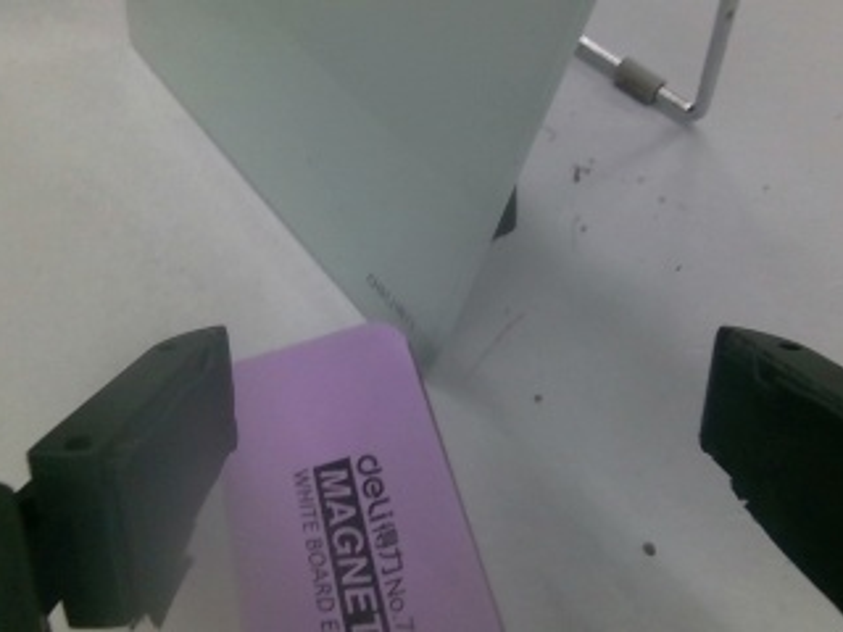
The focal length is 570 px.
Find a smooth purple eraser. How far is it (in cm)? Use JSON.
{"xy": [354, 549], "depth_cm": 12.0}
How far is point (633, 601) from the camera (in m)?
0.139
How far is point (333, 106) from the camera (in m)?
0.156
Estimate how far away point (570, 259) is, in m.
0.189
